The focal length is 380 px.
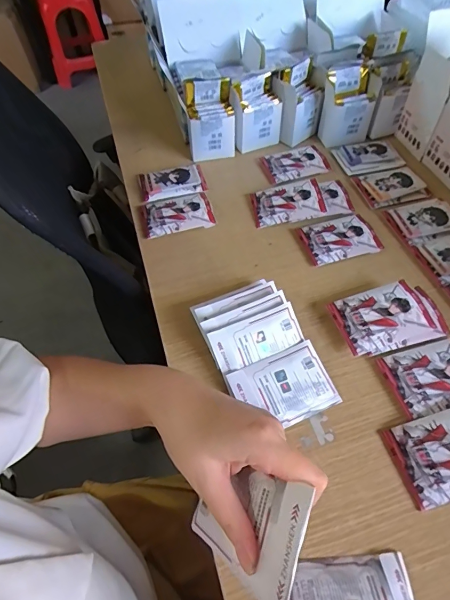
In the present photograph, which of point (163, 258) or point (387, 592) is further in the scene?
point (163, 258)

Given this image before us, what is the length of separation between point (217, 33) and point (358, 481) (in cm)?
75.3

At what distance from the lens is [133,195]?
2.086 feet

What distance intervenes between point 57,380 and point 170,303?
18.9 centimetres

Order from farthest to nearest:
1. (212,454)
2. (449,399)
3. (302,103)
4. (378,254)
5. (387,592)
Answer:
1. (302,103)
2. (378,254)
3. (449,399)
4. (387,592)
5. (212,454)

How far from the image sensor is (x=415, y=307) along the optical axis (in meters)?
0.449

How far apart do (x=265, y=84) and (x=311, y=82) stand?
98mm

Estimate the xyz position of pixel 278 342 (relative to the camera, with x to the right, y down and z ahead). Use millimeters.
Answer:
(60, 47, 425)

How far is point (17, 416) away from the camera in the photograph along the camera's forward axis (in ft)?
0.945

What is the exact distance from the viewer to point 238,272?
20.58 inches

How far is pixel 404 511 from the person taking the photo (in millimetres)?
347

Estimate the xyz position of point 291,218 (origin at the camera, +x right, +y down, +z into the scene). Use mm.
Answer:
(100, -123, 573)

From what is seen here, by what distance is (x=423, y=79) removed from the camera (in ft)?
2.033

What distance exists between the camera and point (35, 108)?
71.3cm

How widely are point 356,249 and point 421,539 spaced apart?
346 millimetres

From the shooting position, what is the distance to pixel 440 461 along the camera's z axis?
0.358 m

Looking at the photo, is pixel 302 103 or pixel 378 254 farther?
pixel 302 103

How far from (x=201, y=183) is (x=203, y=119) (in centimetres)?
10.1

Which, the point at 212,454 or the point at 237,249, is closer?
the point at 212,454

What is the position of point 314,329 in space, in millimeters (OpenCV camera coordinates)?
(108, 36, 463)

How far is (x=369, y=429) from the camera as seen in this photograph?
39.1 cm

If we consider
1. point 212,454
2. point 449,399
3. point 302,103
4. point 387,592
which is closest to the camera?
point 212,454

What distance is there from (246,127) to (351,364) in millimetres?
443
